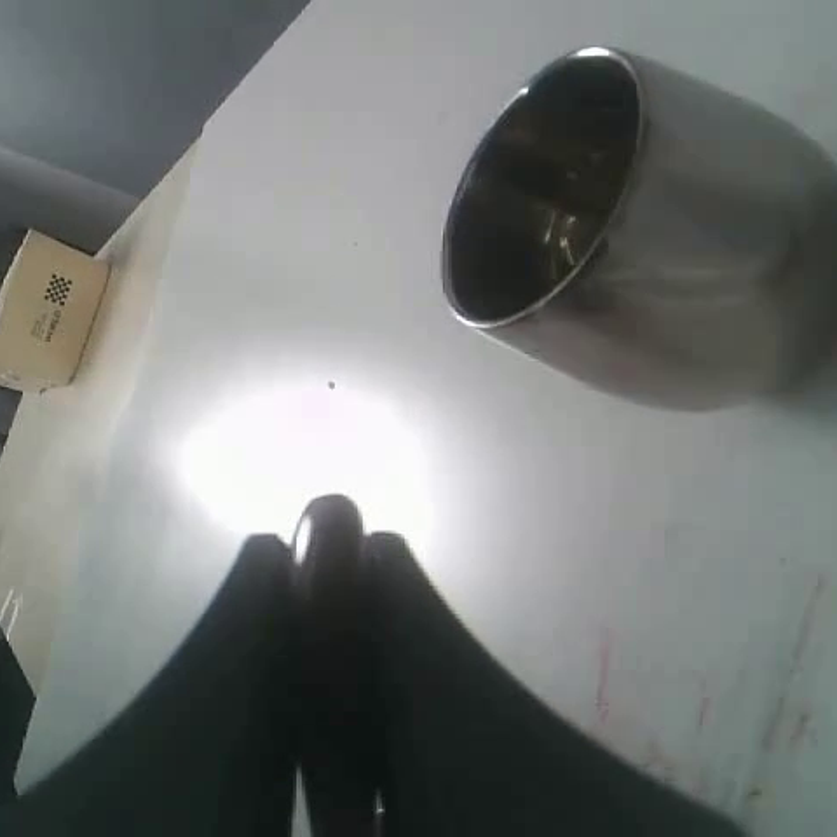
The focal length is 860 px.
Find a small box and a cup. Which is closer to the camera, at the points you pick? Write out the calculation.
Small box: at (44, 316), depth ≈ 148.4 cm
Cup: at (651, 229), depth ≈ 17.7 cm
Depths: 17.7 < 148.4
Answer: cup
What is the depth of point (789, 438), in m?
0.210
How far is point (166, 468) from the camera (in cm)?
71.5
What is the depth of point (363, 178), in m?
0.533
